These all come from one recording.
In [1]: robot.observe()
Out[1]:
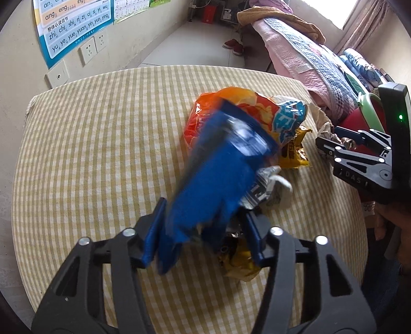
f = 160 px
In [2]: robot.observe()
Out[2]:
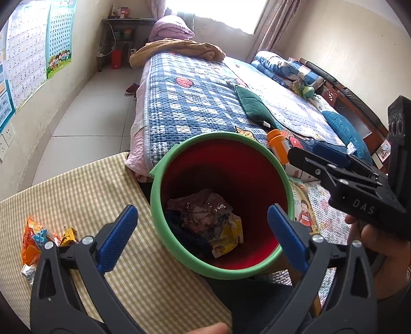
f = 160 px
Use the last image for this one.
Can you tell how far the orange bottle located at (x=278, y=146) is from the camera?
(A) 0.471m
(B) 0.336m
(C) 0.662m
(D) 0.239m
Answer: A
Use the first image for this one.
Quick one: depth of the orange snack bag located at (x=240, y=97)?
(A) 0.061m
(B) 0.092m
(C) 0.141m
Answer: C
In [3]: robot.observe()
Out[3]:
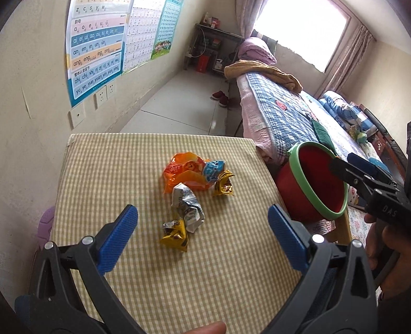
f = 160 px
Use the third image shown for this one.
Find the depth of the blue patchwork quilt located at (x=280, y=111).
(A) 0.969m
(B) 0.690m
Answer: B
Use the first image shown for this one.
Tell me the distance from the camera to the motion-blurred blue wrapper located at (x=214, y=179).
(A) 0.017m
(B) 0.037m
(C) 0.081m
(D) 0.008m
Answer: C
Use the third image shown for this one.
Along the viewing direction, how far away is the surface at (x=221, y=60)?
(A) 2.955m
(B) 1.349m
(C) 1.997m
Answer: C
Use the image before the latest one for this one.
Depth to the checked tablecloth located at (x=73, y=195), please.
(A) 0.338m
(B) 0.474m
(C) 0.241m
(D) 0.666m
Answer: C
